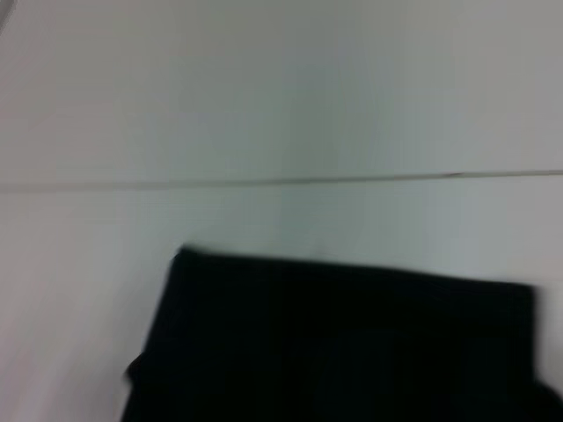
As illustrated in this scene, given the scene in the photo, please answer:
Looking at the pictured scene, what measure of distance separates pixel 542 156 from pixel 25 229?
497 mm

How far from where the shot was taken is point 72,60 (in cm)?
69.2

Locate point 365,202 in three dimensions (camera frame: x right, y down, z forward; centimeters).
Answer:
(5.7, -0.7, 39.1)

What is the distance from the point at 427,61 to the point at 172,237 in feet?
0.844

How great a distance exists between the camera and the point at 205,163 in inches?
19.28

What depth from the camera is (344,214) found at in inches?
15.55

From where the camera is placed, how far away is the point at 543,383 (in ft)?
0.936

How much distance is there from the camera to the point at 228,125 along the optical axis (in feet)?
1.638

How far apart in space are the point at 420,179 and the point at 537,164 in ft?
0.246

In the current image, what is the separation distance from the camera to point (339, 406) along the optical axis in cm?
32.6

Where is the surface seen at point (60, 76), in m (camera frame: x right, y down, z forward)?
(-0.291, -0.175, 0.689)

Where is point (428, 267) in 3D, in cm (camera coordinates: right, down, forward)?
(9.2, 3.6, 34.6)

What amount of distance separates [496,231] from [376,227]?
0.079m

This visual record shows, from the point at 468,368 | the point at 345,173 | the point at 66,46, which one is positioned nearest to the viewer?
the point at 468,368

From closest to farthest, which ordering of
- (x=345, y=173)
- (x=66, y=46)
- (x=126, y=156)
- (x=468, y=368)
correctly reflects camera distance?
(x=468, y=368), (x=345, y=173), (x=126, y=156), (x=66, y=46)

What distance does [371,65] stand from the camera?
17.72 inches

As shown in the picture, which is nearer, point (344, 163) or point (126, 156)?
point (344, 163)

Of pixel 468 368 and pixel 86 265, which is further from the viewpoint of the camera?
pixel 86 265

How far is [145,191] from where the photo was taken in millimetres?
510

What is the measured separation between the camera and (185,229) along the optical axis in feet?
1.518

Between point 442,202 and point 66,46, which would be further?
point 66,46

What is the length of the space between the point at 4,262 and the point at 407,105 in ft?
1.426

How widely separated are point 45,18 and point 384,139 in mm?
613
